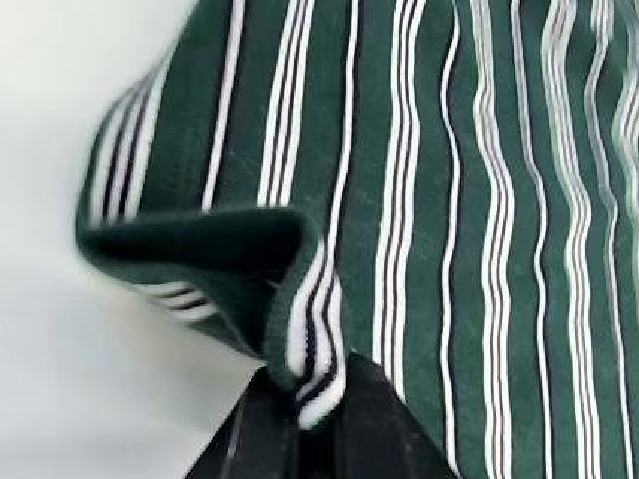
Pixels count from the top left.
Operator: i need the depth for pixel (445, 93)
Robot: 17.9 cm
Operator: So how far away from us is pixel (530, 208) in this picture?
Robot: 18.1 cm
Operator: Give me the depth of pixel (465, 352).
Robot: 15.0 cm
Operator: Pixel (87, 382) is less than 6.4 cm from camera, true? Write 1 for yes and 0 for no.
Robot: 0
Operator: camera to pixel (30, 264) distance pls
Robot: 10.9 cm
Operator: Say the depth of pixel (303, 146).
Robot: 14.5 cm
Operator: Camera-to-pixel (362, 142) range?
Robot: 15.6 cm
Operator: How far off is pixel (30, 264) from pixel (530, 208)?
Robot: 16.9 cm
